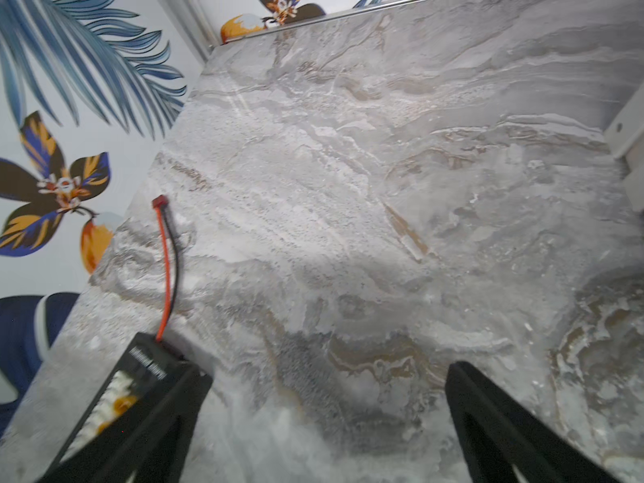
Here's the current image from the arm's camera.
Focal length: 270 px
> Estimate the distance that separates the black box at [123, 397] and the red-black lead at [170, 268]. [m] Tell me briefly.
Roughly 0.091 metres in a straight line.
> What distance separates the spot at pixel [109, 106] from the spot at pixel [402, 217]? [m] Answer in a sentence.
They're about 0.316 metres apart.
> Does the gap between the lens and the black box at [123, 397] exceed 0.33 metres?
no
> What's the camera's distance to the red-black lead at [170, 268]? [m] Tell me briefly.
0.234 metres, roughly.
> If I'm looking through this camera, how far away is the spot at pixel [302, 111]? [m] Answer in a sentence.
The camera is 0.277 metres from the spot at pixel [302, 111].
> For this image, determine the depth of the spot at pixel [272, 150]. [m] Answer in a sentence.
Its depth is about 0.263 metres.
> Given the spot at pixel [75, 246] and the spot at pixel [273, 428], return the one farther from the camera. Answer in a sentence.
The spot at pixel [75, 246] is the more distant one.
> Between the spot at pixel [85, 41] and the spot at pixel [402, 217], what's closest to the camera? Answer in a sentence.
I'd say the spot at pixel [402, 217].
